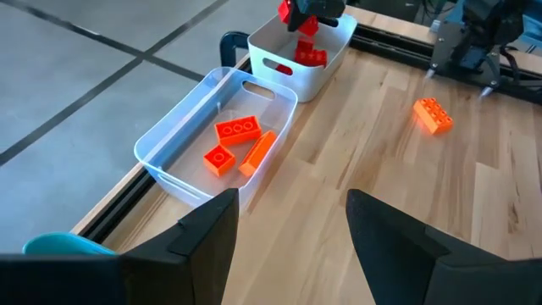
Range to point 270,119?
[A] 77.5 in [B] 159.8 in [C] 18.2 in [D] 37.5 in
C
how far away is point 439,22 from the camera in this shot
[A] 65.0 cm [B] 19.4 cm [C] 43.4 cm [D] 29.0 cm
A
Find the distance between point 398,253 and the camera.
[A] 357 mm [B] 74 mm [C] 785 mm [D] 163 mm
B
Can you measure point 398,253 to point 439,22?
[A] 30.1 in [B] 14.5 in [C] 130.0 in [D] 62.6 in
A
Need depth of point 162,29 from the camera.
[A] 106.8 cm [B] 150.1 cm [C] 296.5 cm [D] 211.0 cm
D
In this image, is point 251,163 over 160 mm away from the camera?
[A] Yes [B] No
A
